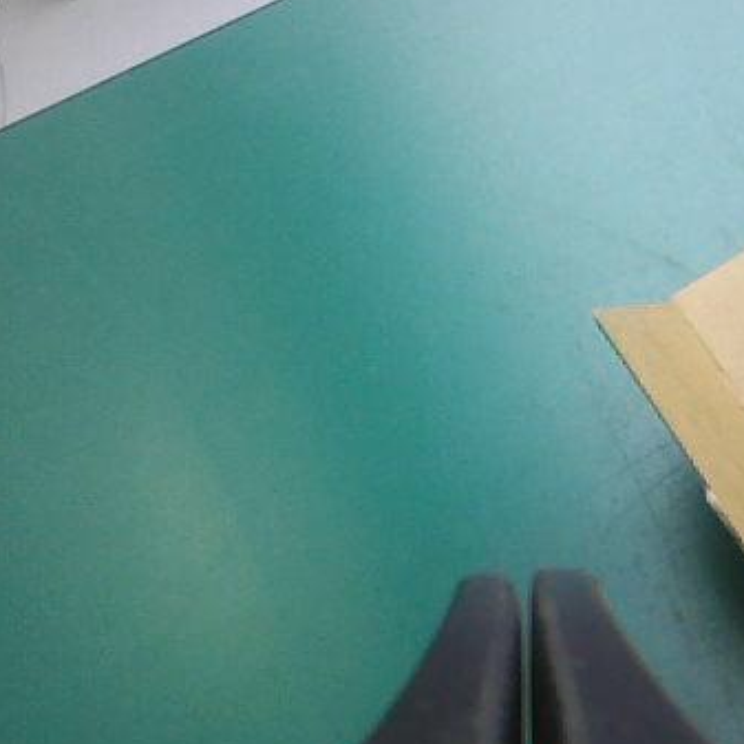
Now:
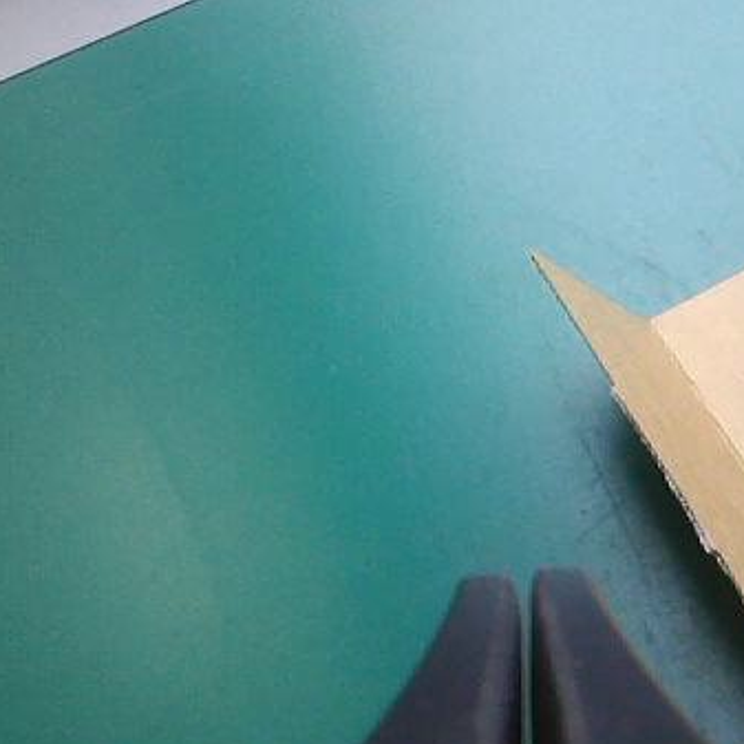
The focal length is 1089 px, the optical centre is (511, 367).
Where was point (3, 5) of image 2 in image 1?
[37, 23]
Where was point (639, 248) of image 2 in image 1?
[663, 248]
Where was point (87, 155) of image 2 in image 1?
[130, 171]
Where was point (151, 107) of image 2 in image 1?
[190, 123]
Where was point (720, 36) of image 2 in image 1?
[739, 40]
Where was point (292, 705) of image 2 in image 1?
[339, 693]
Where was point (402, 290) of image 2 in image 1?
[435, 293]
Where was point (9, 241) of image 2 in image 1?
[59, 255]
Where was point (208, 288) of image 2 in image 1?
[249, 296]
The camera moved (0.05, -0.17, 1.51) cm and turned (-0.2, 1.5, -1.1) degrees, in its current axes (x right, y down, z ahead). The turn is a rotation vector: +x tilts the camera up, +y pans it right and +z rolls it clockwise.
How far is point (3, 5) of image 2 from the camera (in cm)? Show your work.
Match in image 1: (37, 23)
Lens distortion: small
Corrected for the turn = (37, 23) rotated by (0.2, -1.5, 1.1) degrees = (9, 5)
Disparity in x = 9 − 3 = 6 px, too small to triangulate
Depth ≈ 147.9 cm
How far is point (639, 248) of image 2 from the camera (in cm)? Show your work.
Match in image 1: (663, 248)
Lens distortion: small
Corrected for the turn = (663, 248) rotated by (0.2, -1.5, 1.1) degrees = (636, 247)
Disparity in x = 636 − 639 = -3 px, too small to triangulate
Depth ≈ 44.1 cm
